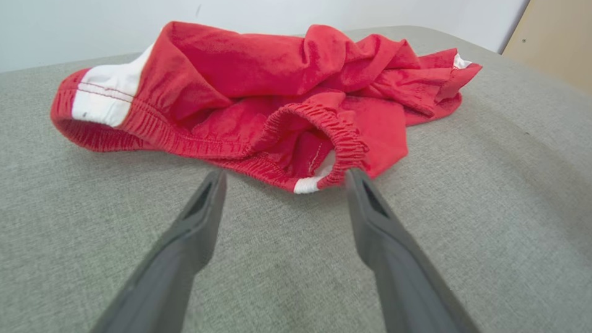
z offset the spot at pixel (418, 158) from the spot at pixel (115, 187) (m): 0.071
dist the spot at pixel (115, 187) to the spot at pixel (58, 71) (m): 0.187
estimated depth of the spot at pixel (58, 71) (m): 0.259
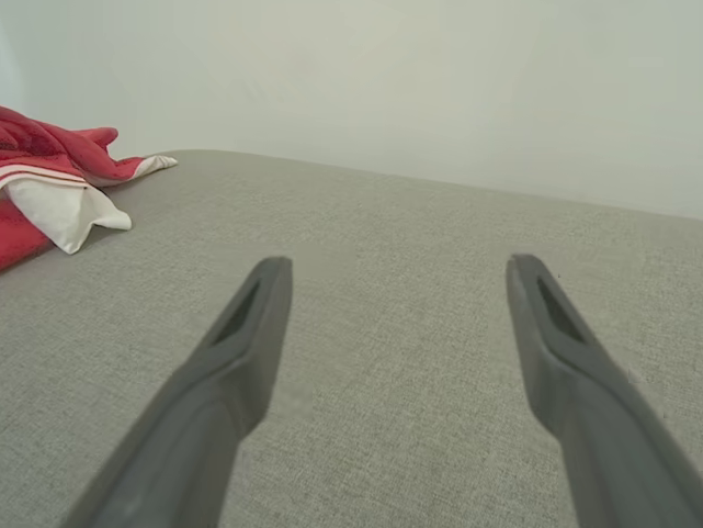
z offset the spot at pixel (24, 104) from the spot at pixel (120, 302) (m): 0.707
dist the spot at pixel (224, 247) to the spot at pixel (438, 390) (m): 0.195
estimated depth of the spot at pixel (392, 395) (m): 0.245
